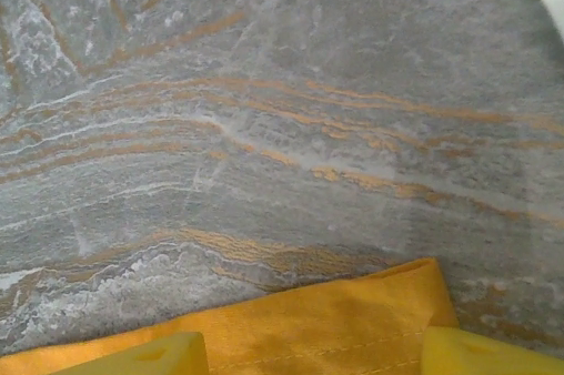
in my own camera frame should I move up or down so I'm pointing straight at the orange cloth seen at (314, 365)
Tell me briefly.
I'd say down.

How far forward along the gripper's axis does the orange cloth sit relative to the gripper's fingertips? Tell me briefly.
I'd say 0.5cm.

